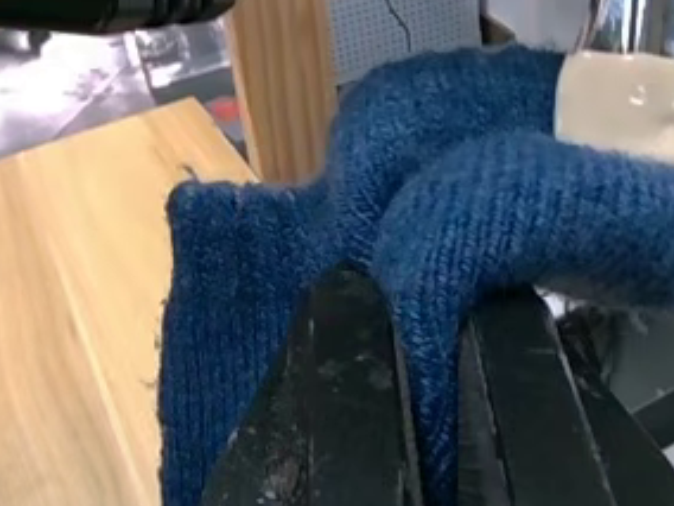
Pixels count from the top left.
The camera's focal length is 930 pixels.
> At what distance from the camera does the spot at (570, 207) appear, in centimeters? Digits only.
7.5
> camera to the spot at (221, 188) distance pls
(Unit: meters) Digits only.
0.112
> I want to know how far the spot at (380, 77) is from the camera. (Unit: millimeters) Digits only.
98
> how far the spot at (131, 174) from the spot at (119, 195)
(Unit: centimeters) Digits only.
2.0
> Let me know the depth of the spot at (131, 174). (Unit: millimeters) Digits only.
482
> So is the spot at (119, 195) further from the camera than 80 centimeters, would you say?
no
